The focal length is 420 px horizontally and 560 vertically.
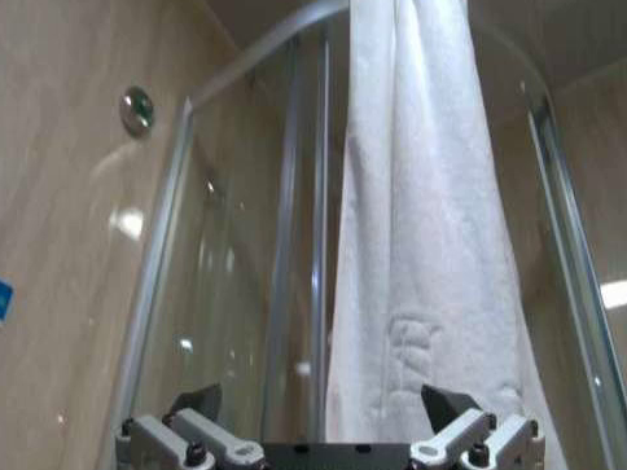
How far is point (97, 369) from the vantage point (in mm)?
826

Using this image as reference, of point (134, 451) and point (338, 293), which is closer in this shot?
point (134, 451)

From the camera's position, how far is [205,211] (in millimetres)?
1126

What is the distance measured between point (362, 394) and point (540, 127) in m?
0.781

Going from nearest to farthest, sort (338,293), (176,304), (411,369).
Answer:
(411,369) → (338,293) → (176,304)

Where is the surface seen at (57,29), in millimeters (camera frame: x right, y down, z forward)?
(-567, -341, 924)

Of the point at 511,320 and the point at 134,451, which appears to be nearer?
the point at 134,451

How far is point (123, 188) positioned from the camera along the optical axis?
3.207 feet

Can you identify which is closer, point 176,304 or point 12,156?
point 12,156

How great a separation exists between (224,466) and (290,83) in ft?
2.877

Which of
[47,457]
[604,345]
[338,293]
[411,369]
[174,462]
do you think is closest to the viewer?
[174,462]

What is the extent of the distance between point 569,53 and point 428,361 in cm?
127.5

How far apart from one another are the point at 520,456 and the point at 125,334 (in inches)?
35.34

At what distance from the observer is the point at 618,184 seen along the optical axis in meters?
1.289

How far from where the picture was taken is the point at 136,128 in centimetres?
104.3

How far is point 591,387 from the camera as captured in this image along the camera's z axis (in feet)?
2.467

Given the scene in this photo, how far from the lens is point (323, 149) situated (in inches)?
33.28

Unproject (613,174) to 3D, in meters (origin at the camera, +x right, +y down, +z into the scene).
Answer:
(0.908, -0.137, 1.310)

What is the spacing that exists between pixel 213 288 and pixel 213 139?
0.342 metres

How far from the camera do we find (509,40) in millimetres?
981

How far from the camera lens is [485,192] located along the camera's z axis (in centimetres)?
59.7

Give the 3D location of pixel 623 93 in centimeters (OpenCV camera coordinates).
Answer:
(98.6, -33.6, 138.4)

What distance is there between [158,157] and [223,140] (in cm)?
17.5
